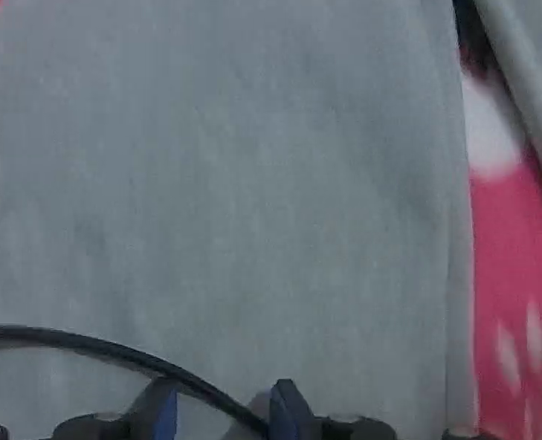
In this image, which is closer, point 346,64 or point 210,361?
point 210,361

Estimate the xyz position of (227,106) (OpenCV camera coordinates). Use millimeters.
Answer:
(-12, -33, 161)

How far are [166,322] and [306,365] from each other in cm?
3.8

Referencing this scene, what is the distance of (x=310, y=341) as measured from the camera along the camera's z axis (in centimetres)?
14.6

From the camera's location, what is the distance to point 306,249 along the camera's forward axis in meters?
0.158

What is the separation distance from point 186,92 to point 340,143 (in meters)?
0.050

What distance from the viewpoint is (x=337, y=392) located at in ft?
0.463

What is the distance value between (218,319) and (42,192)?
60 millimetres

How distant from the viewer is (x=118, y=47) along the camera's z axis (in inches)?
6.17

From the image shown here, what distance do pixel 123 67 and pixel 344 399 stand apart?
0.112 metres

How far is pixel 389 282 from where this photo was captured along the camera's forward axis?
158 mm

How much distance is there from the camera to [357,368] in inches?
5.74

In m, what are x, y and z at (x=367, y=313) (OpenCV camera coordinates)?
(0.027, 0.026, 0.153)

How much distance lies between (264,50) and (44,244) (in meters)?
0.089

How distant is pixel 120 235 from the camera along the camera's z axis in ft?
0.474

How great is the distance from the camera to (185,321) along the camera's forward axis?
14.1 cm

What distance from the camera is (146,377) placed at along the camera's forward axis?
0.131m

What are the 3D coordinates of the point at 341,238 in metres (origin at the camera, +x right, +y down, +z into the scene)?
(0.021, 0.005, 0.161)

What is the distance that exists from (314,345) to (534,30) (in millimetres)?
192

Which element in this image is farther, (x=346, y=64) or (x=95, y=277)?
(x=346, y=64)
